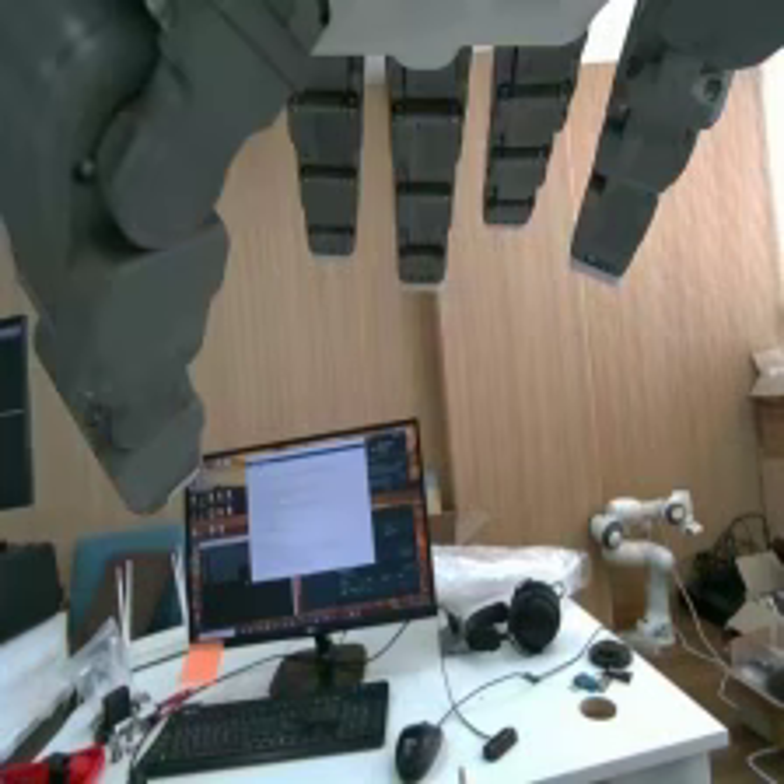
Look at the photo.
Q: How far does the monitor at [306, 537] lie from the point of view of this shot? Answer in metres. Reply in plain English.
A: About 1.044 m.
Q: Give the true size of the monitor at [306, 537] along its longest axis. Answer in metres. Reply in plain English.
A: 0.531 m, roughly.
